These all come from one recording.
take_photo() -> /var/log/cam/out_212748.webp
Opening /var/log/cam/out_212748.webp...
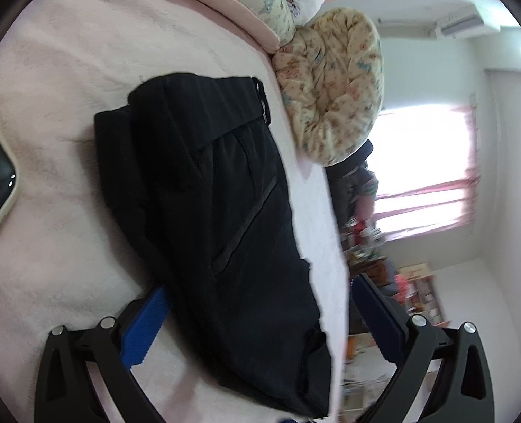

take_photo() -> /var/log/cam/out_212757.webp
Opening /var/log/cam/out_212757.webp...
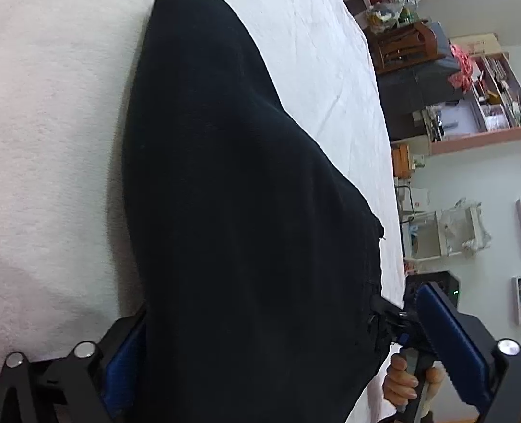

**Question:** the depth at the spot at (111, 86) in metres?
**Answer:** 0.142

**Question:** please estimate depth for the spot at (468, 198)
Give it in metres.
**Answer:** 2.112

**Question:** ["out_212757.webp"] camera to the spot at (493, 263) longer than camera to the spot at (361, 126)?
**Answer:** yes

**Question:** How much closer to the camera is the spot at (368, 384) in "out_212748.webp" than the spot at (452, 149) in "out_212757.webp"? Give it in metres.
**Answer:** 0.619

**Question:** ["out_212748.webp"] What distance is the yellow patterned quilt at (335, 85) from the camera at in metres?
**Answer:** 0.525

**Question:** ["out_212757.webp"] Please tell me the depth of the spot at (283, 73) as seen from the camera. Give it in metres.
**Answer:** 0.363

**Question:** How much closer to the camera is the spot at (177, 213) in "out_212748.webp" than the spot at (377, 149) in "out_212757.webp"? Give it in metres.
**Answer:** 0.770

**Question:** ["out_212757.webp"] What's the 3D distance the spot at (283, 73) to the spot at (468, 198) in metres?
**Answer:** 2.497

